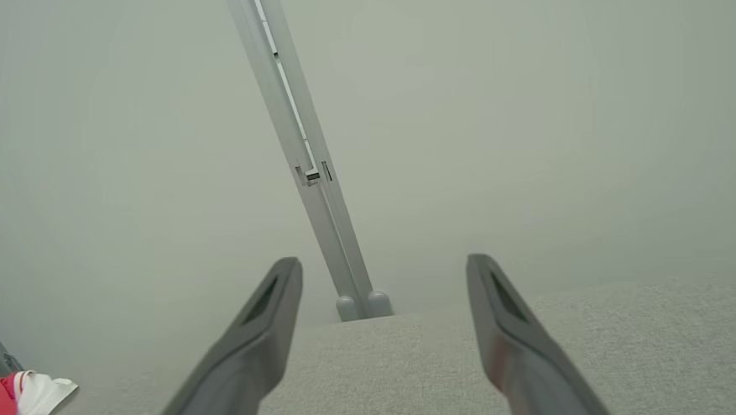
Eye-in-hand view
- Distance of the spot at pixel (710,275) relative to the spot at pixel (335,343)? Use metres.
- 0.374 m
- What's the camera's distance to the spot at pixel (696,375)? Use metres.
- 0.270 m
- I need to know which is nearer the camera, the spot at pixel (335,343) or the spot at pixel (158,90).
- the spot at pixel (335,343)
- How far back from the lens is the spot at pixel (113,380)? Use metres.
- 0.496 m
- How far does the spot at pixel (49,267) lie from the point of view of this shot? Use metres.
- 0.932 m
- How far is it from the spot at pixel (686,385) over to the spot at pixel (49,267)? Use metres.
- 1.160 m
- please estimate depth for the spot at pixel (686,385)
Use metres.
- 0.265 m
